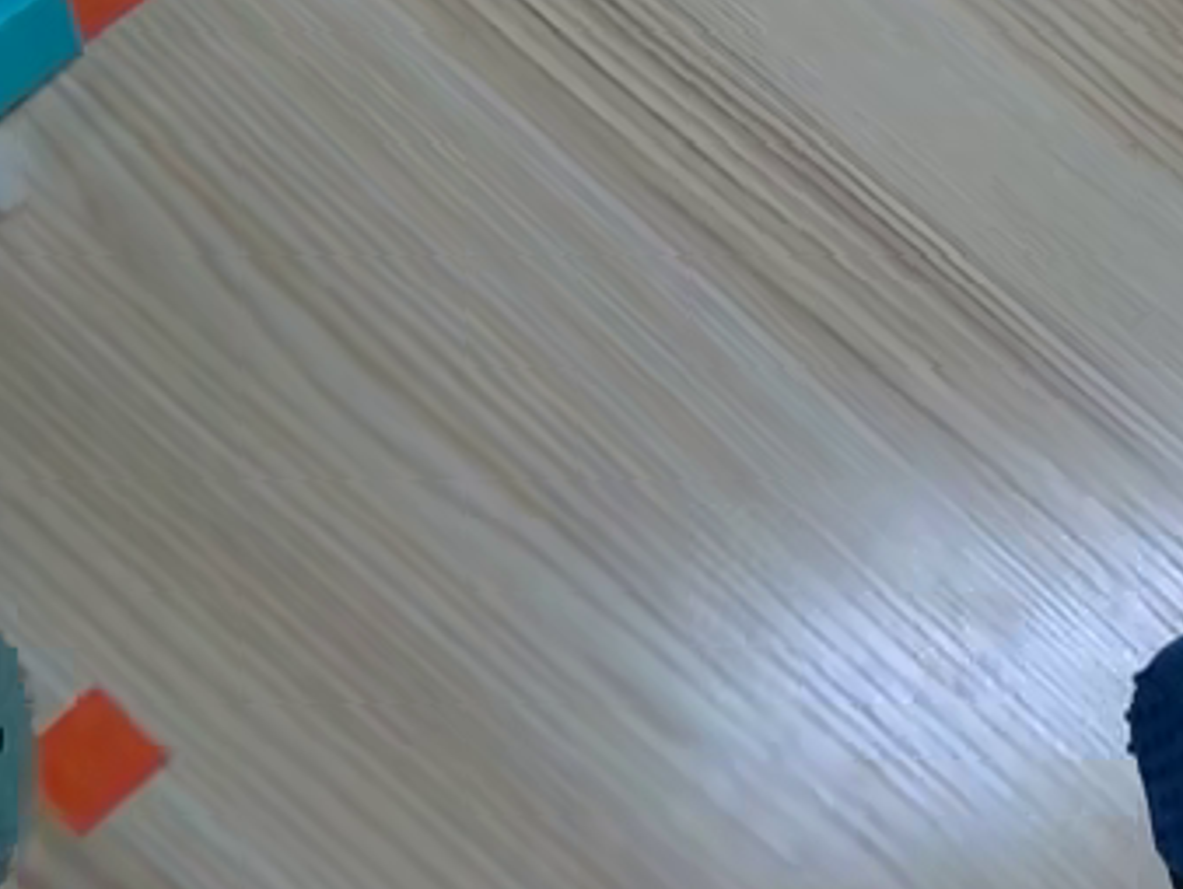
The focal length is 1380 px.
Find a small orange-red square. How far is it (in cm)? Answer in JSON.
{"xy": [96, 754], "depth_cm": 25.0}
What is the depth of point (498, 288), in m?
0.284
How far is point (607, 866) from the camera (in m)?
0.263
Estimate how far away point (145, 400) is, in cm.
26.5
